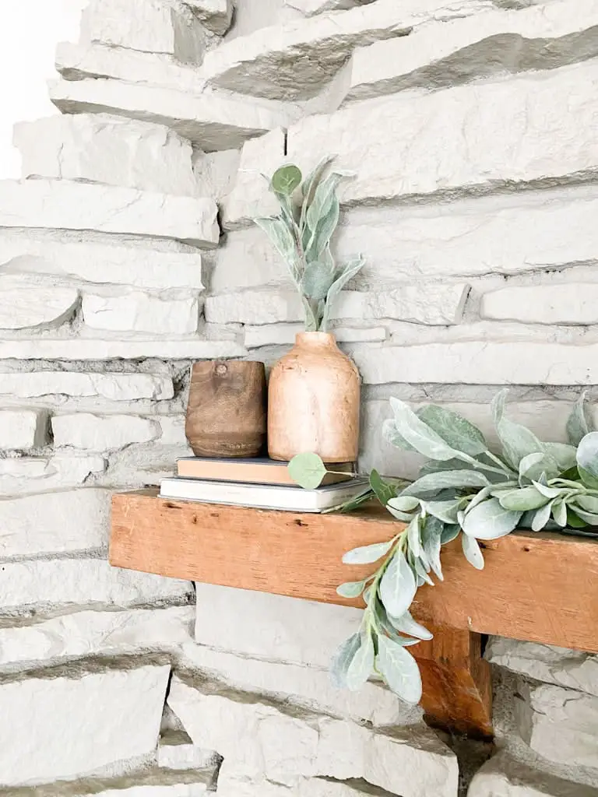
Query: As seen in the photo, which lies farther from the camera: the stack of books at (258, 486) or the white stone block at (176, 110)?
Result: the white stone block
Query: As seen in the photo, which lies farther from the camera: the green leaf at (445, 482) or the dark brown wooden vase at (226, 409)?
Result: the dark brown wooden vase
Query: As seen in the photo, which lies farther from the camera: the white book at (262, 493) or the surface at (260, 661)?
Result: the surface at (260, 661)
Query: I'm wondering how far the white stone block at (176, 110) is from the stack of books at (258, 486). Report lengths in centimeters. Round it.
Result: 57 cm
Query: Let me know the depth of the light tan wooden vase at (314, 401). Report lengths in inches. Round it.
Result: 48 in
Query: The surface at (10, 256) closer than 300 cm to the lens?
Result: yes
